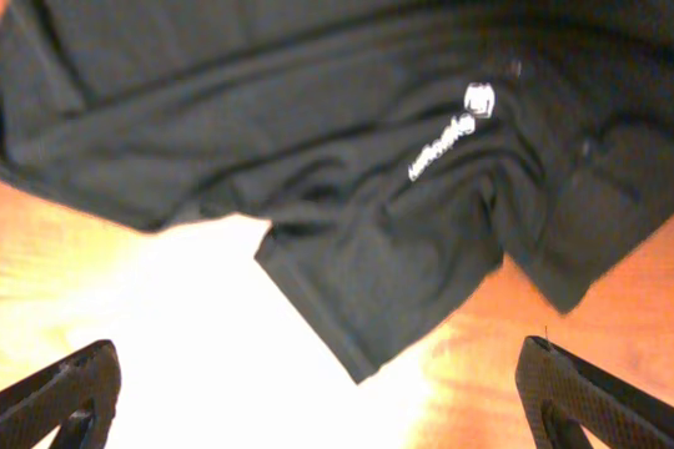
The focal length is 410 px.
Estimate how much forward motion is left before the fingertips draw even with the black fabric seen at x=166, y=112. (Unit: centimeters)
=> 27 centimeters in the pointing direction.
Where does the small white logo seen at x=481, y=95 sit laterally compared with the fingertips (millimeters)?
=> That's 126 millimeters to the right.
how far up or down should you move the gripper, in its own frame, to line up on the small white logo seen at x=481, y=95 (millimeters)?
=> You'd move 32 millimeters up.
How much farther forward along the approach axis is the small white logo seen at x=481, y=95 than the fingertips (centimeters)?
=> Still 25 centimeters.
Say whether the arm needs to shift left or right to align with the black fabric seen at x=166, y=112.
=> Left, judging by the image.
